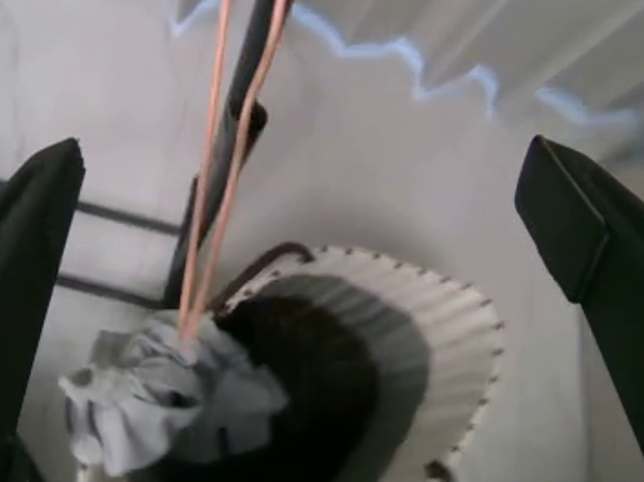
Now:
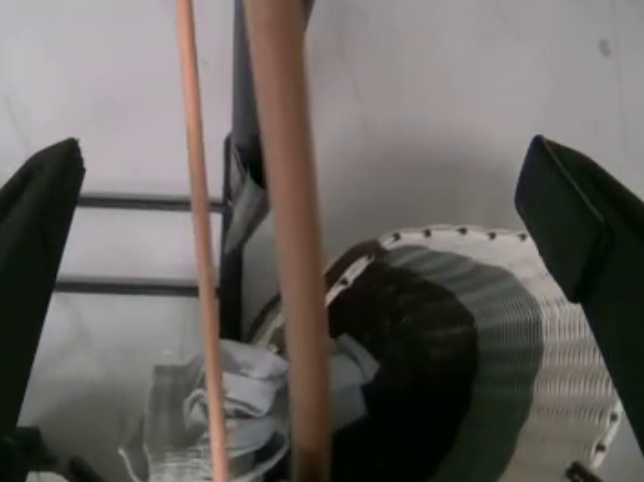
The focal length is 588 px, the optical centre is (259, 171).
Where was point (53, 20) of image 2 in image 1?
[71, 47]
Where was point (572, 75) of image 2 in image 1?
[494, 188]
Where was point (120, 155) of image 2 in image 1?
[101, 170]
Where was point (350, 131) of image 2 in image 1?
[302, 194]
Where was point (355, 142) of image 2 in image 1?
[305, 204]
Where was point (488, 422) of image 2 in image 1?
[374, 448]
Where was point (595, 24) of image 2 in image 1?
[519, 151]
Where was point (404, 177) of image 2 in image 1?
[341, 242]
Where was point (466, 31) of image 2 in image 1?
[414, 134]
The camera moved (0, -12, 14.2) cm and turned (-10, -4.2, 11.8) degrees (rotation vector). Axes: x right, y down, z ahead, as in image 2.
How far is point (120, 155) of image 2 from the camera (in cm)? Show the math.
In image 1: (101, 170)
Lens distortion: small
Without the rotation = (101, 170) rotated by (10, 4.2, -11.8) degrees = (137, 96)
Disparity in y = 96 - 155 = -59 px
Pixels from centre = 96 - 171 = -75 px
Depth = (focal length × move down - pixels from centre × move ahead) / disparity = (588 × (-12) - (-75) × 14.2) / (-59) = (-7056 - (-1065)) / (-59) = -5991 / (-59) = 101.5 cm
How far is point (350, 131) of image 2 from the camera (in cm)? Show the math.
In image 1: (302, 194)
Lens distortion: small
Without the rotation = (302, 194) rotated by (10, 4.2, -11.8) degrees = (339, 77)
Disparity in y = 77 - 131 = -54 px
Pixels from centre = 77 - 171 = -94 px
Depth = (focal length × move down - pixels from centre × move ahead) / disparity = (588 × (-12) - (-94) × 14.2) / (-54) = (-7056 - (-1334.8)) / (-54) = -5721.2 / (-54) = 105.9 cm
